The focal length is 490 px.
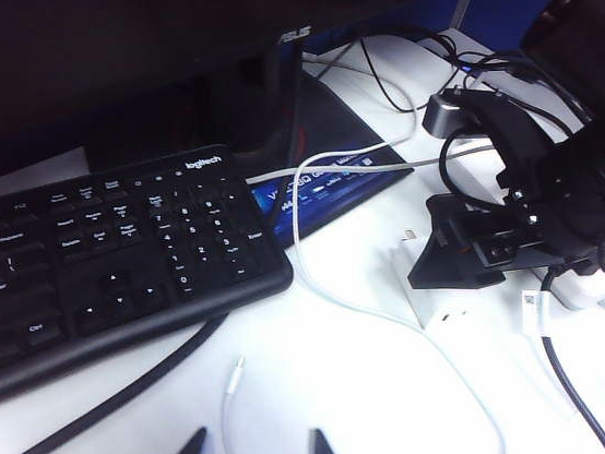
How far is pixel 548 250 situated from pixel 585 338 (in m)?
0.15

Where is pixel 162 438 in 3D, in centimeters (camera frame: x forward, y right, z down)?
(30.4, -8.6, 13.0)

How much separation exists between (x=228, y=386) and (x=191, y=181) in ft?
0.55

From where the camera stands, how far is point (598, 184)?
0.26 meters

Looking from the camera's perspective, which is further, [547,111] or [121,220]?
[547,111]

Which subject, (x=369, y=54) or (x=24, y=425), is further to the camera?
(x=369, y=54)

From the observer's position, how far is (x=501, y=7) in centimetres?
76.5

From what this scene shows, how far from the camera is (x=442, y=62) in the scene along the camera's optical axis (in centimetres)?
62.5

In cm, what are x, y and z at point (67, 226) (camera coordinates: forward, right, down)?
(36.5, -17.1, 0.0)

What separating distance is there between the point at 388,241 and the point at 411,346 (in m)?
0.10

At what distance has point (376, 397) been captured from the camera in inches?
13.16

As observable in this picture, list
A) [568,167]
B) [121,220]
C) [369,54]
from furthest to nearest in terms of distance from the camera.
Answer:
[369,54] > [121,220] > [568,167]

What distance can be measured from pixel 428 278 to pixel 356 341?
72 mm

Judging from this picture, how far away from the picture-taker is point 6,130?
26.8cm

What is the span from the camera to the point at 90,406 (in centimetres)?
31.4

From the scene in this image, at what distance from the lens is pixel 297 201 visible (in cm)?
43.1

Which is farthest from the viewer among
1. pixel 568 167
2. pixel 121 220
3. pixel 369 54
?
pixel 369 54

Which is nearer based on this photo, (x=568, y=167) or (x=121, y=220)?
(x=568, y=167)

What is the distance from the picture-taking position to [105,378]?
1.071 feet

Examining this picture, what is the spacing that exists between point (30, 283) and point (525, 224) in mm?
316

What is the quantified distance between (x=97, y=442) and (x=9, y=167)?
253 millimetres

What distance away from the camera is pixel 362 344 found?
35.8 centimetres

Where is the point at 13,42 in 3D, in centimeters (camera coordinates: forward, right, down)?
(23.6, -13.5, -8.6)
